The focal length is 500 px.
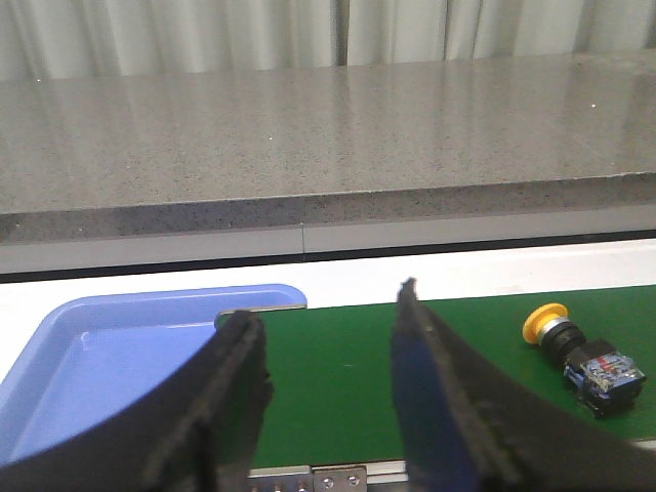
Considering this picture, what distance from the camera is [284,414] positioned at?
0.35 meters

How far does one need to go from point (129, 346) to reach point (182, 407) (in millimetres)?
478

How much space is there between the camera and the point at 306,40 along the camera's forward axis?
1.13m

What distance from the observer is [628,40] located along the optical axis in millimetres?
1174

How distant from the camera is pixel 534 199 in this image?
0.59 m

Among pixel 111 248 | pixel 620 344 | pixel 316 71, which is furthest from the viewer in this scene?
pixel 316 71

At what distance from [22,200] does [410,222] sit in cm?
45.9

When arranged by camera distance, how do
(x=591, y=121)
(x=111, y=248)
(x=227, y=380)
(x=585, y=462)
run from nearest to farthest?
(x=585, y=462)
(x=227, y=380)
(x=111, y=248)
(x=591, y=121)

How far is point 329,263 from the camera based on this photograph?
2.037ft

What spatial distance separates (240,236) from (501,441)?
21.84 inches

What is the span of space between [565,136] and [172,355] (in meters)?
0.57

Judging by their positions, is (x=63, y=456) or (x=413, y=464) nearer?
(x=63, y=456)

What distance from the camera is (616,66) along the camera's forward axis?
1022 mm

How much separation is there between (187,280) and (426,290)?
0.925 ft

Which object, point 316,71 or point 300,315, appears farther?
point 316,71

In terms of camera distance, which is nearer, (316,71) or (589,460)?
(589,460)

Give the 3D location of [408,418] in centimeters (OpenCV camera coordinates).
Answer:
(1.6, 3.9, 10.2)

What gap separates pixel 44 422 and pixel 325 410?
0.26 meters

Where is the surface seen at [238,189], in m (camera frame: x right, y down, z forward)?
(-0.108, -0.041, 0.602)

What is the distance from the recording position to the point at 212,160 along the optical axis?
2.239 ft

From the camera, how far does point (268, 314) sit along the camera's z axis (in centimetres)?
43.9

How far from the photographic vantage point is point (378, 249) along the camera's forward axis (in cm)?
62.7

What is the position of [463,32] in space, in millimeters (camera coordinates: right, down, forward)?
(300, -425, 1126)
